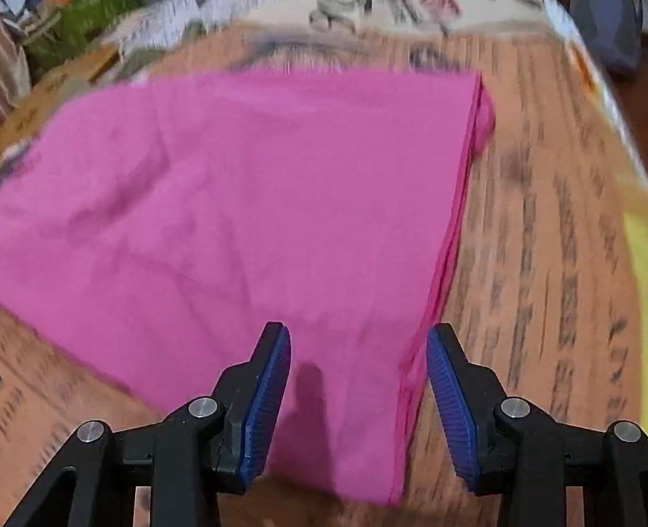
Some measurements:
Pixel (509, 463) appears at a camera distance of 64mm.
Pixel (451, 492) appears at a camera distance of 126mm.
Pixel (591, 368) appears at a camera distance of 142mm.
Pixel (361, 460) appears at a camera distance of 129mm.
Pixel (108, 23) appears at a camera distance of 1261mm.
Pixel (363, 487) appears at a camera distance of 124mm.
